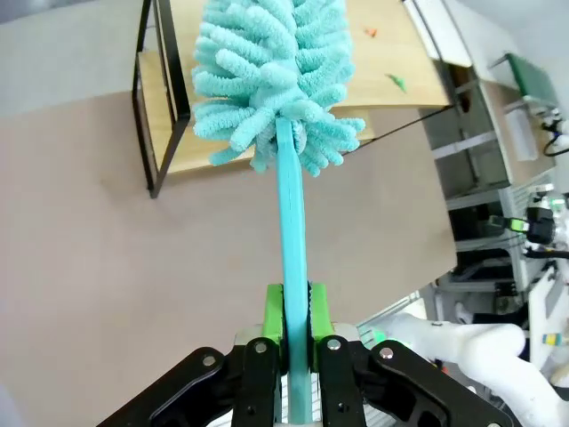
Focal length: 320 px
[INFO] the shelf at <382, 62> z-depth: 37 centimetres
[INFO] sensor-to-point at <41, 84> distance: 102 centimetres
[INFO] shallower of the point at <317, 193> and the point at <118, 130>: the point at <118, 130>
